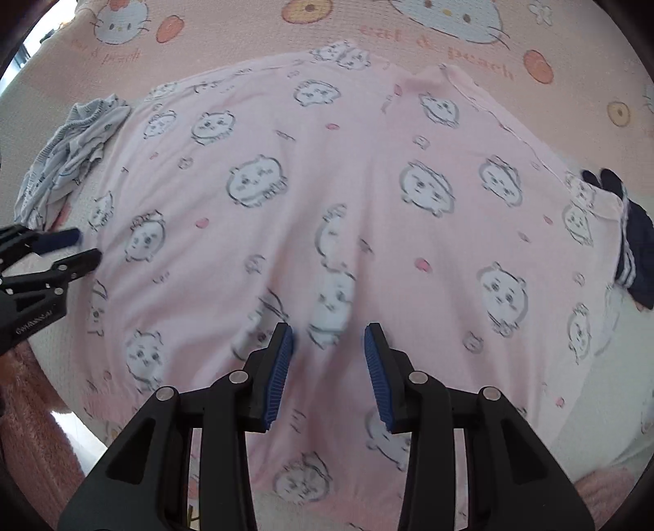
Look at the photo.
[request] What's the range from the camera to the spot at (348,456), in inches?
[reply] approx. 4.4in
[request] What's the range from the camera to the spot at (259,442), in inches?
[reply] approx. 4.4in
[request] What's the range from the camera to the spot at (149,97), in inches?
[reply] approx. 8.0in
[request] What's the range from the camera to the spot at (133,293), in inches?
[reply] approx. 5.4in
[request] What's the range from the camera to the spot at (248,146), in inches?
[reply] approx. 6.8in
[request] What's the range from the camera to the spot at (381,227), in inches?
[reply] approx. 5.7in
